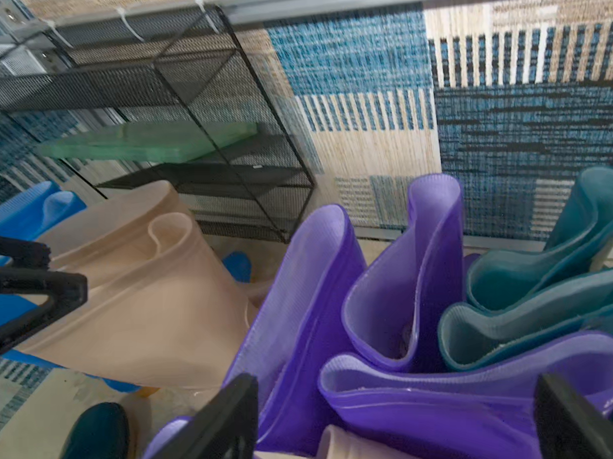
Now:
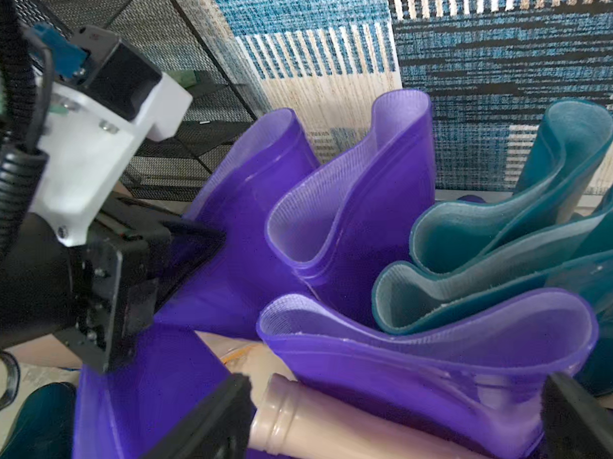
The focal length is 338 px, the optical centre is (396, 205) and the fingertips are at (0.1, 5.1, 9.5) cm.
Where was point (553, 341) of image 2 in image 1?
[593, 376]
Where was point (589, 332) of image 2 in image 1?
out of view
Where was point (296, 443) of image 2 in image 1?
out of view
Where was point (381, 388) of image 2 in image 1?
[436, 433]
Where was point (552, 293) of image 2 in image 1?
[593, 335]
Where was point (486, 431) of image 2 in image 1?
out of view
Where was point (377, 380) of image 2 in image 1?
[432, 425]
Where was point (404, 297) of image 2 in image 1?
[463, 331]
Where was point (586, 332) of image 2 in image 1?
out of view
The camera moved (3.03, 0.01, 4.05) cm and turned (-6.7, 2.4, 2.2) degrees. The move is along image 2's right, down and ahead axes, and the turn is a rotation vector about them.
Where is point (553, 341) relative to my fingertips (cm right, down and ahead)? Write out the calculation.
Match in image 1: (593, 376)
Lens distortion: small, but non-square pixels can throw off triangulation
Depth by eye ≈ 14.5 cm
Right of the camera ≈ 6.7 cm
Down from the camera ≈ 5.5 cm
Offset = (right, down, depth) − fingertips = (6.7, 5.5, 14.5) − (0.1, 5.1, 9.5) = (6.6, 0.4, 5.0) cm
Is that point where the fingertips would close? no
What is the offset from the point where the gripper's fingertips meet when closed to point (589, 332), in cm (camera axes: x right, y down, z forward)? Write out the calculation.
Match in image 1: out of view, so can't triangulate
Depth by eye ≈ 13.6 cm
Right of the camera ≈ 7.8 cm
Down from the camera ≈ 4.8 cm
Offset = (right, down, depth) − fingertips = (7.8, 4.8, 13.6) − (0.1, 5.1, 9.5) = (7.7, -0.3, 4.1) cm
Is that point where the fingertips would close? no
